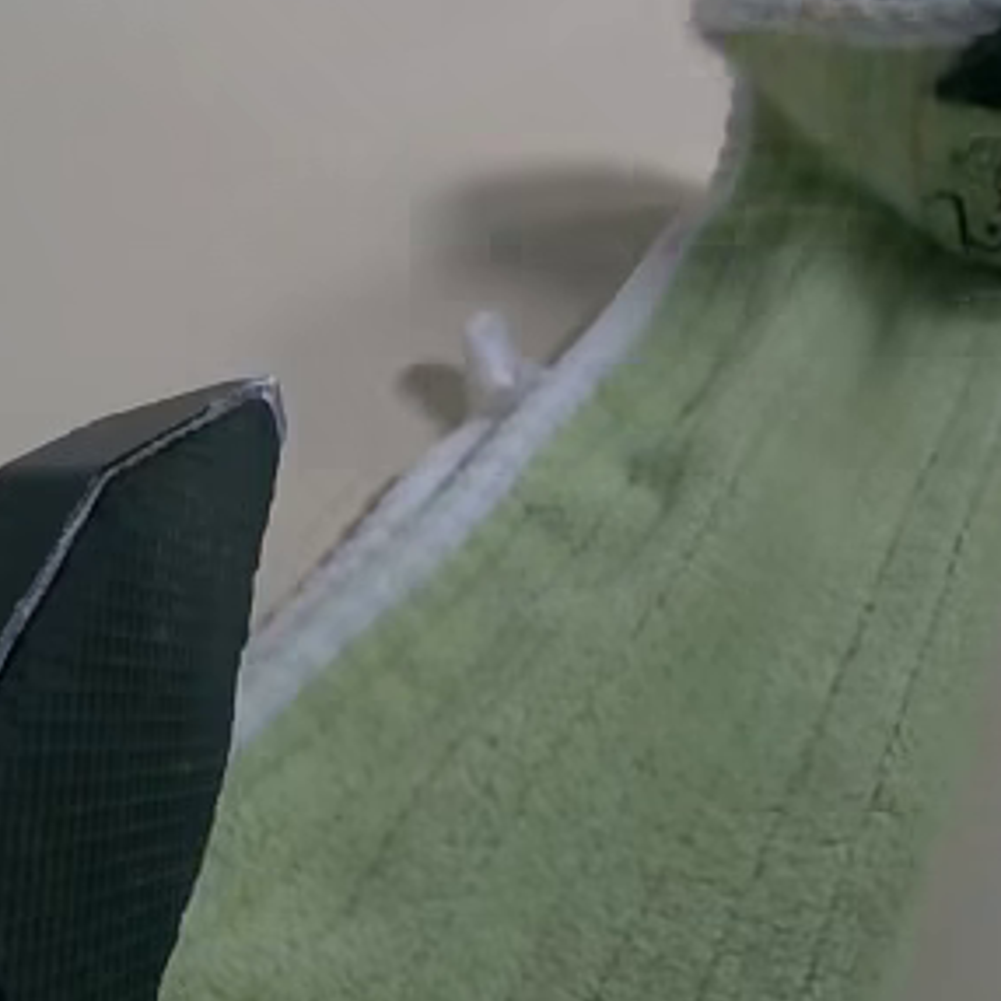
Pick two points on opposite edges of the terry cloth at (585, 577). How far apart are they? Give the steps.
Actual size ≈ 11.3 cm
Opposite edges: (368, 519), (977, 682)
Size in the image = √((977 − 368)² + (682 − 519)²) = 630 px
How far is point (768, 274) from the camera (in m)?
0.362
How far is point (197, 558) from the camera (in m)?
0.085
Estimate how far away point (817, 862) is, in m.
0.204
